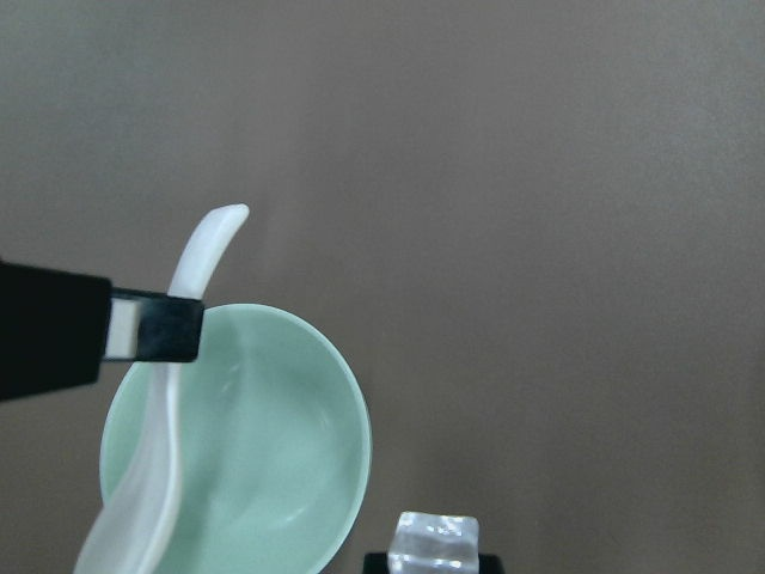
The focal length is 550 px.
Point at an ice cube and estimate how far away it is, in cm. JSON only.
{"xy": [436, 539], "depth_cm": 13.5}
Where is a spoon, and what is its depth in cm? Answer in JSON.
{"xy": [151, 490], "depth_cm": 17.8}
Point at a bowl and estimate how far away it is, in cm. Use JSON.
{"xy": [280, 431], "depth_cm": 29.9}
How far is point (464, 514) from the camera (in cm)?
27.2
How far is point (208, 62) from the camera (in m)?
0.384
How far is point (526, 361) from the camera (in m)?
0.284
